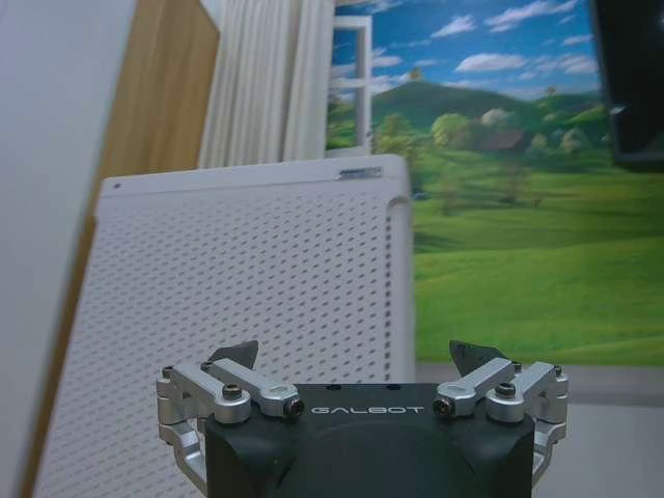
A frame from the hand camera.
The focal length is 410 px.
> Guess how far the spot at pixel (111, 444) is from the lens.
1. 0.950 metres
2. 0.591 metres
2.
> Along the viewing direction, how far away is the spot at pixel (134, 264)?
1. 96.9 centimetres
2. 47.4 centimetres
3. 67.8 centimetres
3.
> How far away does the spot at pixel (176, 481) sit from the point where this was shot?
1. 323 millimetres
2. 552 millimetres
2.
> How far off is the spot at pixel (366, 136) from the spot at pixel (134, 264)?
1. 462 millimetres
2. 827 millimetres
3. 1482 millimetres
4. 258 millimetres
2.
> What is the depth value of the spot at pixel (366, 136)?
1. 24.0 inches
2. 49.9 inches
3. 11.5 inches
2.
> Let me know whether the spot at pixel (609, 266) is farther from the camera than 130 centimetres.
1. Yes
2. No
2.
